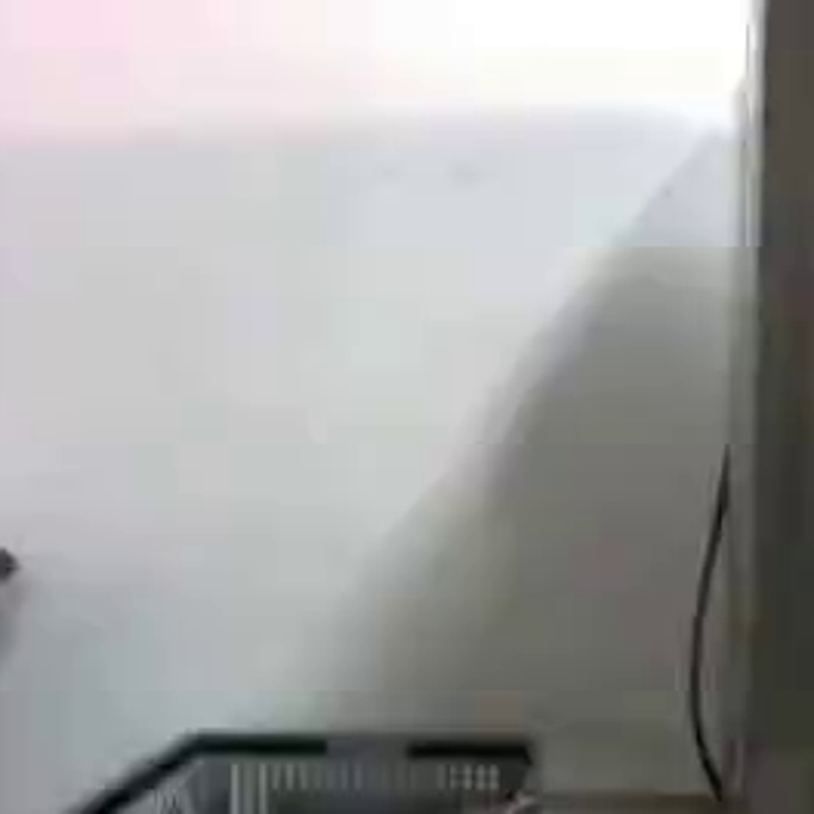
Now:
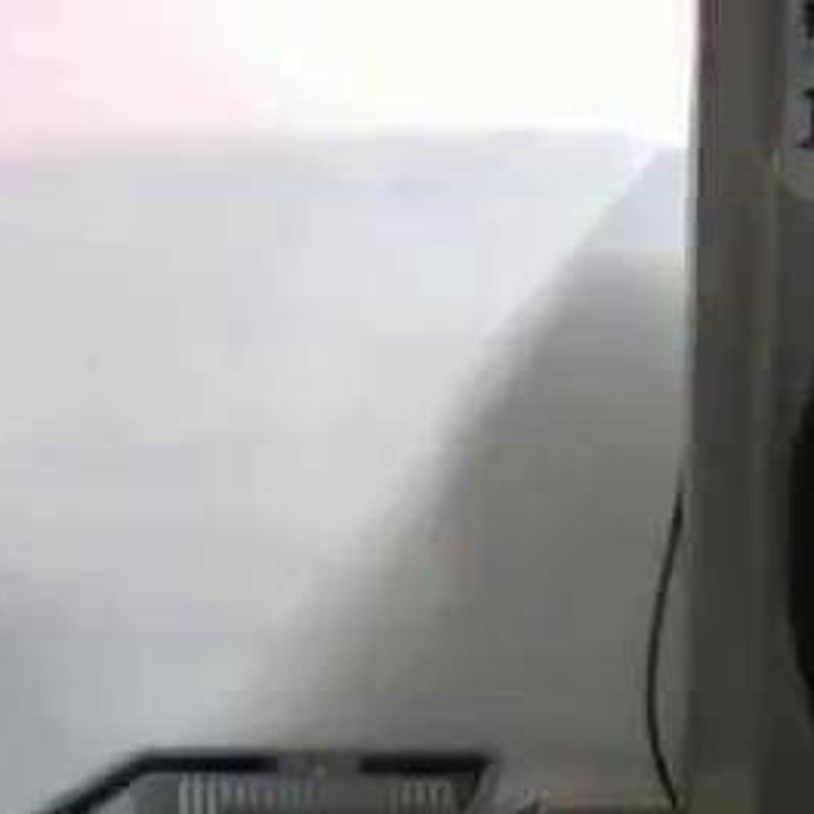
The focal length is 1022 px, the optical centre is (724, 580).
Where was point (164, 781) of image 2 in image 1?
[215, 763]
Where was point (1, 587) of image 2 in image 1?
[55, 573]
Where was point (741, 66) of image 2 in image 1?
[807, 48]
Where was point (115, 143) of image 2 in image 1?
[168, 133]
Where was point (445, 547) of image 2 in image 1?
[490, 534]
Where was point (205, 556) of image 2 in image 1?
[254, 542]
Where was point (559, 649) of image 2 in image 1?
[602, 636]
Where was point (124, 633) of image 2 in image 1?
[176, 618]
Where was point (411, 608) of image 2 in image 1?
[456, 595]
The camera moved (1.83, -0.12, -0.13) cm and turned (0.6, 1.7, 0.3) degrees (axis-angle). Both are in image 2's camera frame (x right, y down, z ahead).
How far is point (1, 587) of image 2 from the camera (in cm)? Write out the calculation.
Match in image 1: (55, 573)
Lens distortion: too large to triangulate
Depth by eye ≈ 135.2 cm
